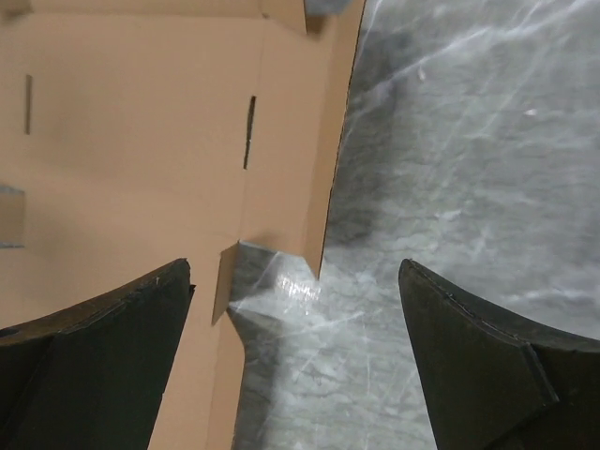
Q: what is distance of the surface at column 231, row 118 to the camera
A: The surface at column 231, row 118 sits about 311 mm away.
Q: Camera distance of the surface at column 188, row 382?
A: 346 mm, roughly.
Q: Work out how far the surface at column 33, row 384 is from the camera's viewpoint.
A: The depth is 65 mm.
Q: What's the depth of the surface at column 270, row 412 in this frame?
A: 323 mm or so.
